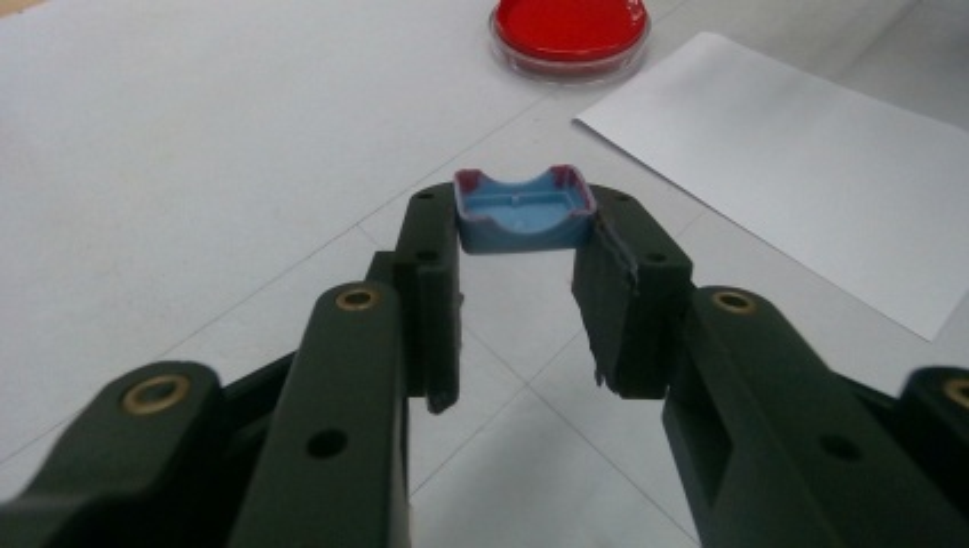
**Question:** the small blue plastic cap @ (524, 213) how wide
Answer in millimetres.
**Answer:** 13

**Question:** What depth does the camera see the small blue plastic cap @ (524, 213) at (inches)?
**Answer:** 3.4

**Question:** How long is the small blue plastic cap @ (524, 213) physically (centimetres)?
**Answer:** 2.4

